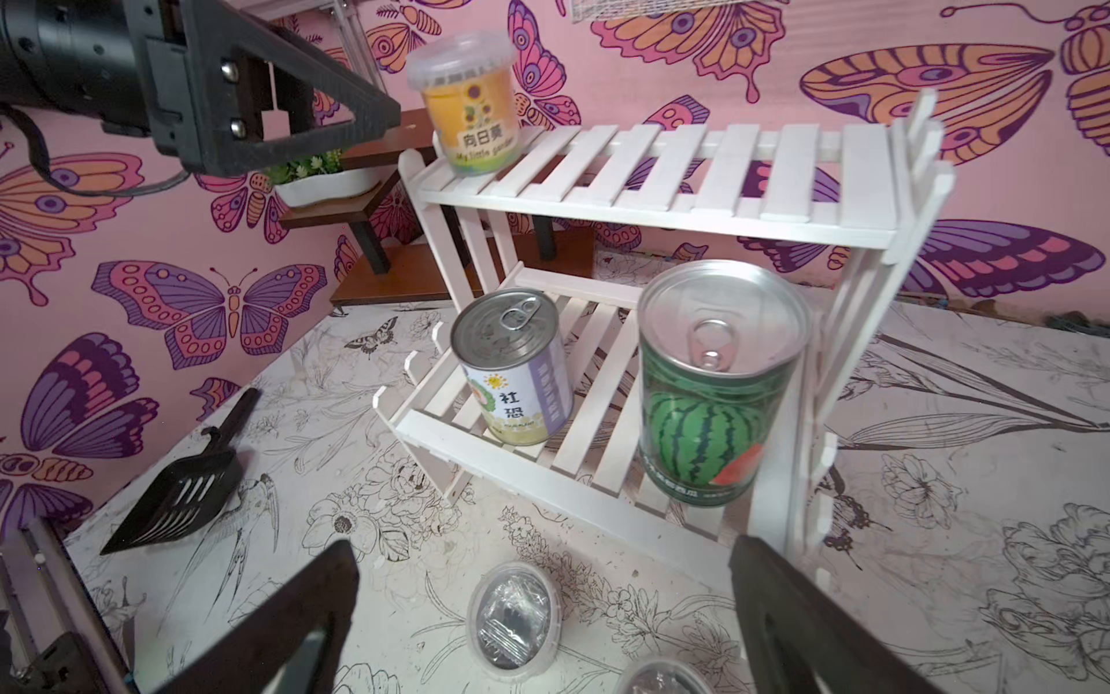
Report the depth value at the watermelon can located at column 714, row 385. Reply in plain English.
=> About 16.6 centimeters from the camera.
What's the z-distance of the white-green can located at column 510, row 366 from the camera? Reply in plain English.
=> Looks like 23.7 centimeters.
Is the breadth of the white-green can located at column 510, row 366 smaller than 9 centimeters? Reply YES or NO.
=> YES
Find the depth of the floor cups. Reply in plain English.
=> 28.3 centimeters or so.
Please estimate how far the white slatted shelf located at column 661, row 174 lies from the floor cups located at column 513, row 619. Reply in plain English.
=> Around 29.7 centimeters, point to point.
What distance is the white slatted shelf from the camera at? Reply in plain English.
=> I'd estimate 22.5 centimeters.
